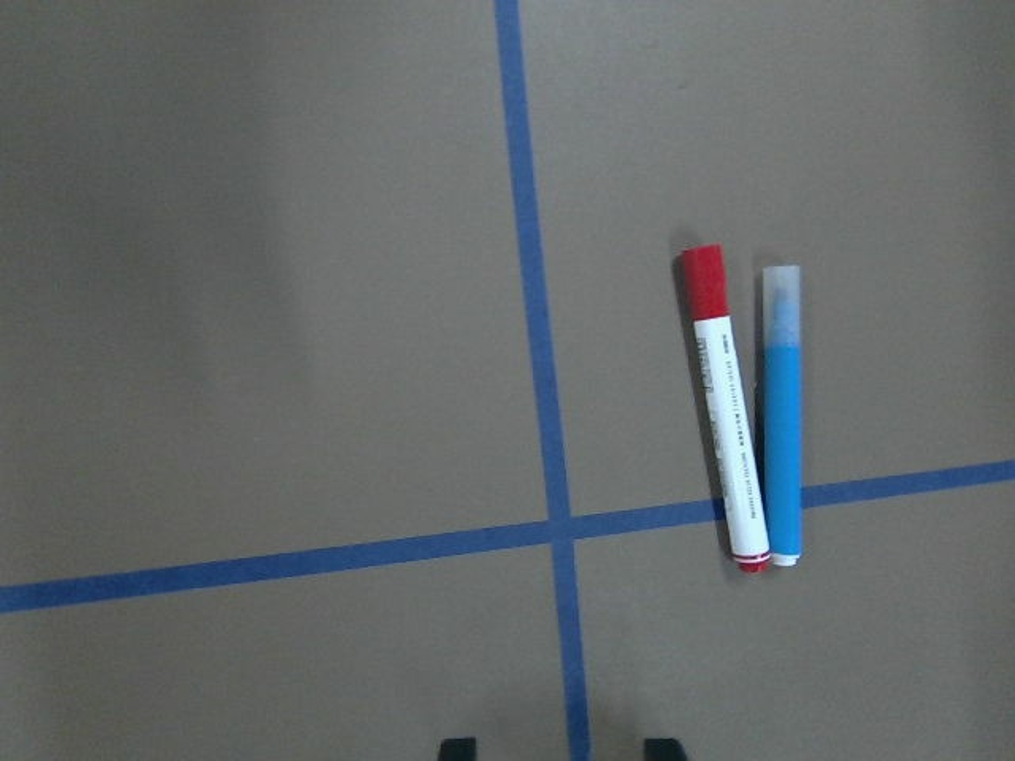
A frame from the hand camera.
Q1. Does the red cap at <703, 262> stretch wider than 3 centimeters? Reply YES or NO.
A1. NO.

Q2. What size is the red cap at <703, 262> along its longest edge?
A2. About 3.1 centimeters.

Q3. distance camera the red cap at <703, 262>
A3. I'd estimate 31.1 centimeters.

